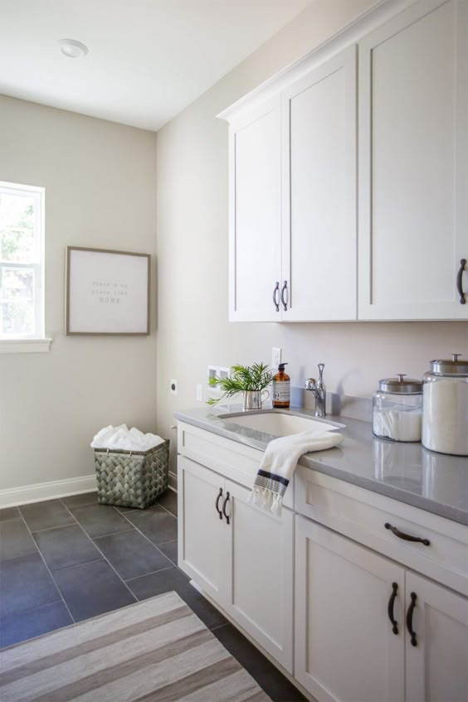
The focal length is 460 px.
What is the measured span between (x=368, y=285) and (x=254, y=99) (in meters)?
1.15

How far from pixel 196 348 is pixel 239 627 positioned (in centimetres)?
185

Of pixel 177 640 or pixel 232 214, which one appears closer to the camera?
pixel 177 640

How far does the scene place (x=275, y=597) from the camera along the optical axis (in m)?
1.61

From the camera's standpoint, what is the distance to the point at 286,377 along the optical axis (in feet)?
7.35

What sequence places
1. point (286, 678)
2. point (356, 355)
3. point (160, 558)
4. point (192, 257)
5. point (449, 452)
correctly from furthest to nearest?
point (192, 257) > point (160, 558) > point (356, 355) > point (286, 678) > point (449, 452)

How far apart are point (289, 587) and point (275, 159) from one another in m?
1.72

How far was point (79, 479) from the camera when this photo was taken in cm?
355

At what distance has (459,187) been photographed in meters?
1.32

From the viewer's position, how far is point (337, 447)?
5.03ft

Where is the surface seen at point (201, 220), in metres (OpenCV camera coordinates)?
(-0.23, -0.92, 3.20)

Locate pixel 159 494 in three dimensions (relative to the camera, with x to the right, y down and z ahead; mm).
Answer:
(-543, 1049, 3350)

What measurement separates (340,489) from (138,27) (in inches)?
101

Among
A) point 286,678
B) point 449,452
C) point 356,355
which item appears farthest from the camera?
point 356,355

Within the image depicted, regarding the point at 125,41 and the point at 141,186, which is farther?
the point at 141,186

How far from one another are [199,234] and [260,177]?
1.14 meters

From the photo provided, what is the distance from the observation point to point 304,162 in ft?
6.19

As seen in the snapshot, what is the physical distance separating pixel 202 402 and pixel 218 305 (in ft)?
2.30

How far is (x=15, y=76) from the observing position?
2.94 meters

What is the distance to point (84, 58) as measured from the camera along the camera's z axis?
2742 mm

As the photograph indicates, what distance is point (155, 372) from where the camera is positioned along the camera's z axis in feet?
12.8

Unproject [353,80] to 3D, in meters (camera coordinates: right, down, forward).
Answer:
(0.43, -0.97, 1.64)
